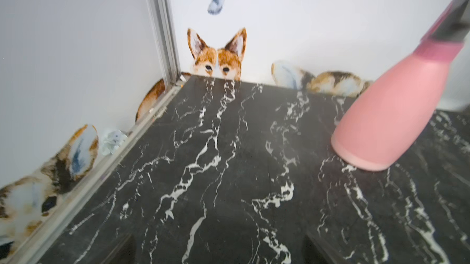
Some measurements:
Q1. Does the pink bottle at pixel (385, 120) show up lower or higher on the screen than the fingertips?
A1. Higher

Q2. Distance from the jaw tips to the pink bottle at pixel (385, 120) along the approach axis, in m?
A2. Roughly 0.131 metres

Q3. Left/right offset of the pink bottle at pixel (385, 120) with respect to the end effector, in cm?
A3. Right by 19.3 centimetres

